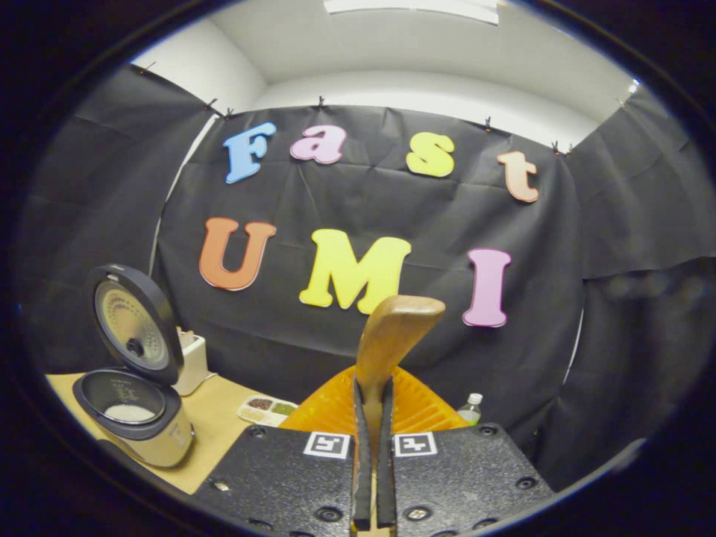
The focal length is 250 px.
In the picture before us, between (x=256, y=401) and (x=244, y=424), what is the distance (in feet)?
0.447

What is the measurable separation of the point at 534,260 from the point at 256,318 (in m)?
1.048

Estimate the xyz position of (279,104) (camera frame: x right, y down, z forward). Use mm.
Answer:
(-425, -976, 924)

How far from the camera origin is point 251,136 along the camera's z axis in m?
0.882

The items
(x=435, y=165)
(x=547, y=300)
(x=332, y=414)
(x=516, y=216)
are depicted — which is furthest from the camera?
(x=435, y=165)

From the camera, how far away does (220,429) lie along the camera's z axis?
383mm

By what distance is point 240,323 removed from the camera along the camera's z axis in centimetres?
78.3

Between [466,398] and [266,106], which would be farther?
[266,106]

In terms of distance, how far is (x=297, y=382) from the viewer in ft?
2.457

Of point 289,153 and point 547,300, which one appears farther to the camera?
point 289,153

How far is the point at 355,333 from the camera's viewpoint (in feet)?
2.562

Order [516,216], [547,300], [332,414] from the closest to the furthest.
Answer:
[332,414] → [547,300] → [516,216]

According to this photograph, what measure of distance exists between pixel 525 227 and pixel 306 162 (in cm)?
91.3

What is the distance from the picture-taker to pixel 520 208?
2.520 feet

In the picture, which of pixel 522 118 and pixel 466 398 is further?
pixel 522 118

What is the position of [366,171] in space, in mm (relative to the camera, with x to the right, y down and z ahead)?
(30, -430, 867)

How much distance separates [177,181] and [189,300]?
637 mm

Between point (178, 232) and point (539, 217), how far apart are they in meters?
1.497

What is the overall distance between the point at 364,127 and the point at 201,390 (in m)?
1.292

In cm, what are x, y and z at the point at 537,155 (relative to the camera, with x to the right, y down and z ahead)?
(83.9, -62.1, 77.2)

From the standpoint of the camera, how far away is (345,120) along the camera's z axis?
0.889 m

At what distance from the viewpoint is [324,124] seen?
88.8 centimetres

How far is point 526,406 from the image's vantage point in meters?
0.612
